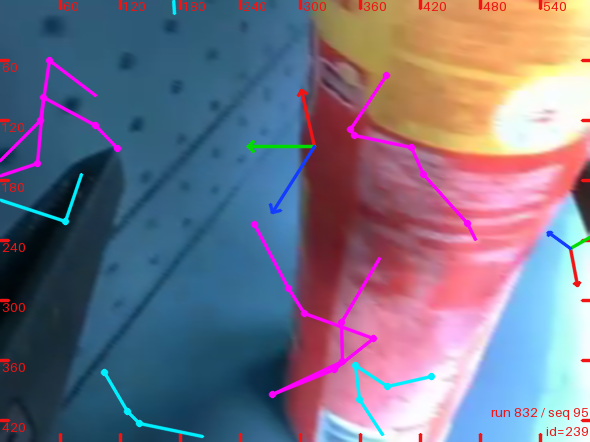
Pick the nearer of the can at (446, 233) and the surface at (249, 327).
can at (446, 233)

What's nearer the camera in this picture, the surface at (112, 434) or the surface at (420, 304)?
surface at (420, 304)

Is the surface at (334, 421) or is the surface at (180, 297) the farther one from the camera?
surface at (180, 297)

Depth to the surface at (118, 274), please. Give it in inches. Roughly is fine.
9

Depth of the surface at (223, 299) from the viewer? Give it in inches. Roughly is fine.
9

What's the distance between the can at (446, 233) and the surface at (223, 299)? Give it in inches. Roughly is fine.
6

